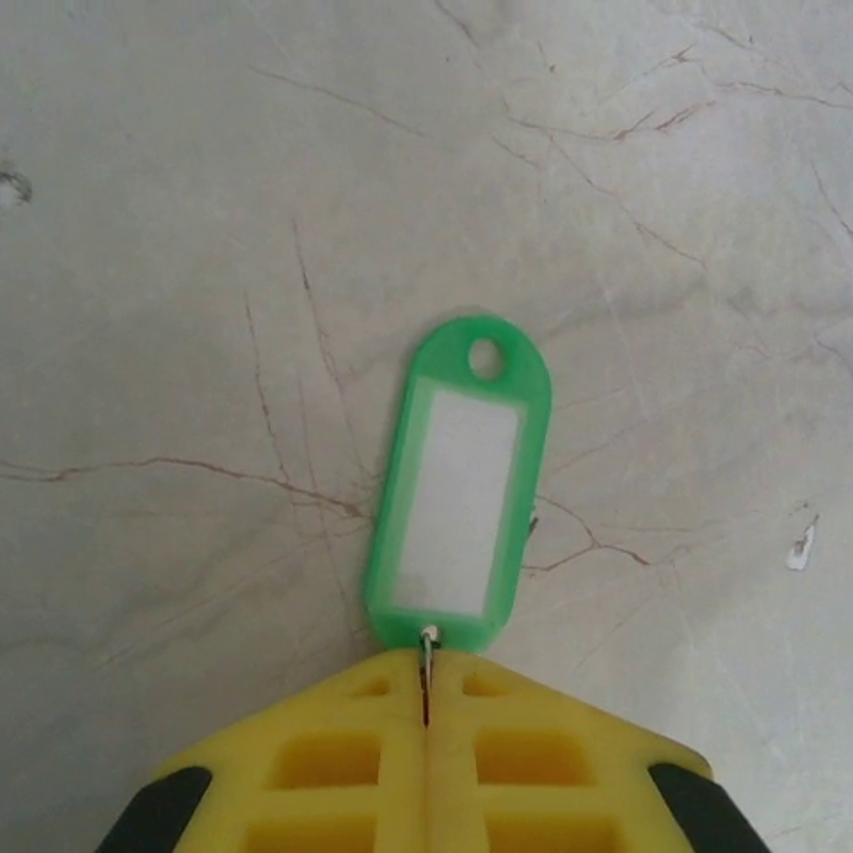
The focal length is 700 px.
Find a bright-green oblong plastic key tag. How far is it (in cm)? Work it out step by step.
Position in the image: (468, 452)
Edges: (433, 624), (494, 317)
Apparent span = sqrt((494 - 433)^2 + (624 - 317)^2) = 313 px
Real span: about 4.4 cm
Distance = focal length * real span / apparent span = 700 * 4.4 / 313 = 9.8 cm
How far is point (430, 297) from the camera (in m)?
0.095
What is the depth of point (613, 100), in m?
0.106
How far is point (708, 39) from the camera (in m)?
0.114
